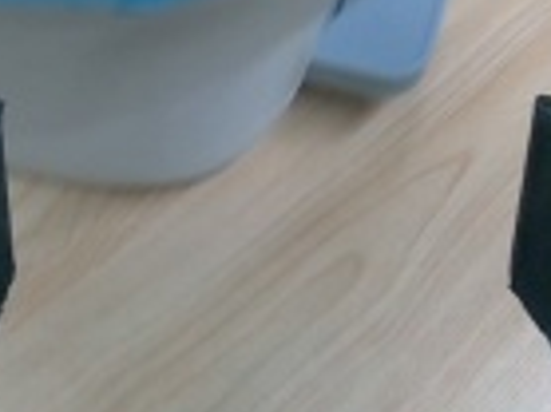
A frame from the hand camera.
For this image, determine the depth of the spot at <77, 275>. 0.230 m
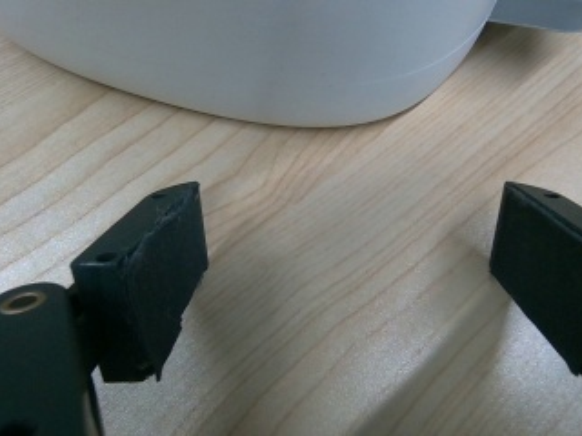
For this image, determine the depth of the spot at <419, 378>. 0.091 m
